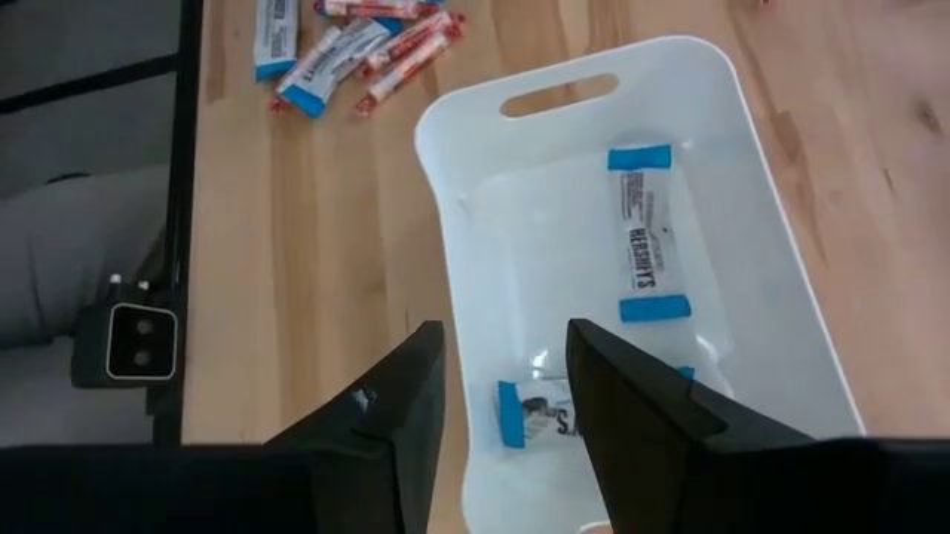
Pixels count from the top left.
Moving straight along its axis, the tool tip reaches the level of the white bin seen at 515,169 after 185 mm.
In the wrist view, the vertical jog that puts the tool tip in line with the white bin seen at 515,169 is 7 mm up.
